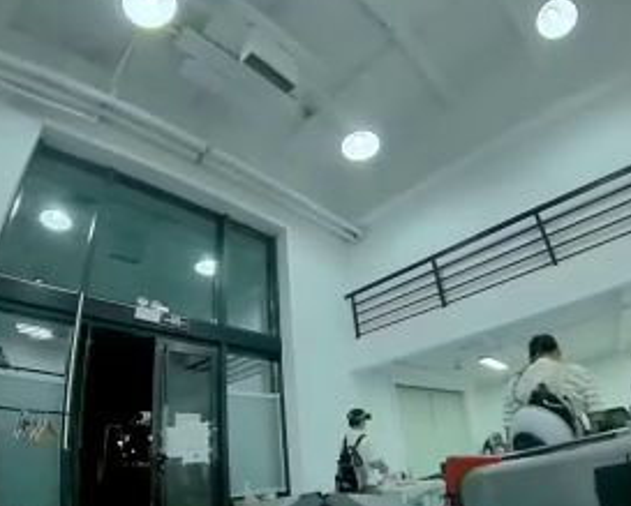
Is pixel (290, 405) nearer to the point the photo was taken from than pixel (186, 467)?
No
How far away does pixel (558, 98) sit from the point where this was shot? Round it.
16ft
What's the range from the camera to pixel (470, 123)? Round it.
19ft
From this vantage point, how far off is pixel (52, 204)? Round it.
12ft
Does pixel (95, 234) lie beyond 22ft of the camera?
No
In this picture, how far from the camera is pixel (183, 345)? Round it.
13ft
